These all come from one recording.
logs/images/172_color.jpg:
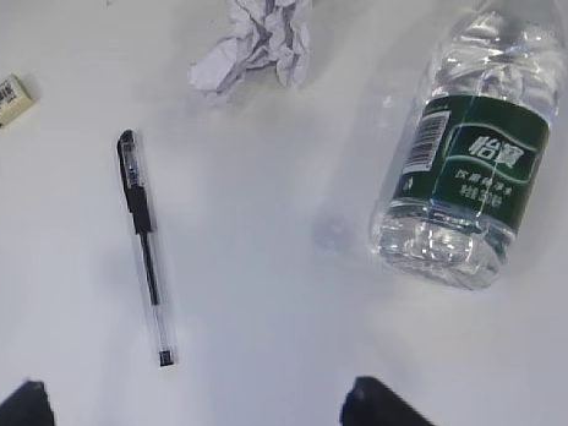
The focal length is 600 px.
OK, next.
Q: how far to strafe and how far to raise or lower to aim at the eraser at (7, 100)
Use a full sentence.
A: Relative to where the gripper currently aims, the eraser at (7, 100) lies 11.9 cm to the left and 0.9 cm up.
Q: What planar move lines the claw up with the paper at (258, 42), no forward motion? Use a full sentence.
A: The gripper is lined up with the paper at (258, 42) once it moves 4.1 cm to the right and 5.0 cm up.
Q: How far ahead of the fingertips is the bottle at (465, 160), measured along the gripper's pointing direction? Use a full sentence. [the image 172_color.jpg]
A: The forward offset of the bottle at (465, 160) from the gripper's fingertips along the tool axis is 17.3 cm.
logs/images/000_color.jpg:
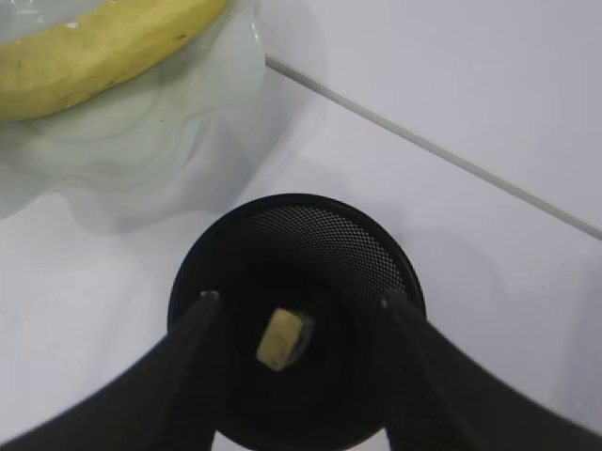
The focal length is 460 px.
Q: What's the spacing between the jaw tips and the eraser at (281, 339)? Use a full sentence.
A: Measured from the fingertips, the eraser at (281, 339) is 10.1 cm away.
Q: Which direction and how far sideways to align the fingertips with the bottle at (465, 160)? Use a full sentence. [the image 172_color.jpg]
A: The lateral move that lines the hand up with the bottle at (465, 160) is 12.9 cm to the right.
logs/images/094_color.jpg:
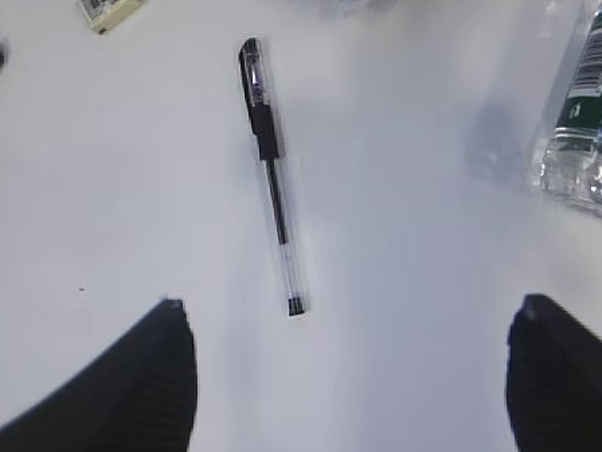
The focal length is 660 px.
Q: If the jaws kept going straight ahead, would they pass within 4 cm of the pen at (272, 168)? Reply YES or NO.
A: NO
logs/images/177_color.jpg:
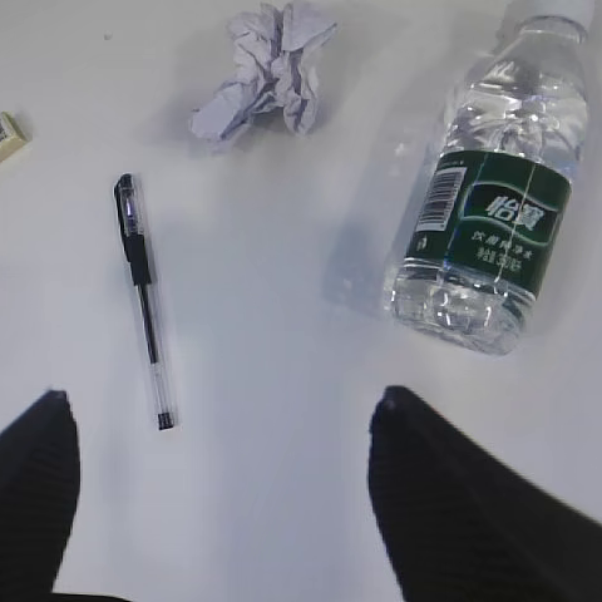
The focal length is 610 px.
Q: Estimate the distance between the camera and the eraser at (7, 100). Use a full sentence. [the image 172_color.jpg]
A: Along the camera's viewing axis, the eraser at (7, 100) is 40.6 cm out.
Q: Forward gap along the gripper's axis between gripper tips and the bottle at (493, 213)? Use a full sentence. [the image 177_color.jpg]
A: The fingertips would draw even with the bottle at (493, 213) after a forward move of 15.3 cm.
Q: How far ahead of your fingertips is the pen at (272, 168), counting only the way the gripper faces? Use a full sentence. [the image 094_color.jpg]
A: The forward distance from the fingertips along the gripper's axis to the pen at (272, 168) is 22.7 cm.
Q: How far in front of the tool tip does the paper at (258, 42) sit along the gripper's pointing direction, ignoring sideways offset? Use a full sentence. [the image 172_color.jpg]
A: For the fingertips to be even with the paper at (258, 42), the arm must advance 25.9 cm.
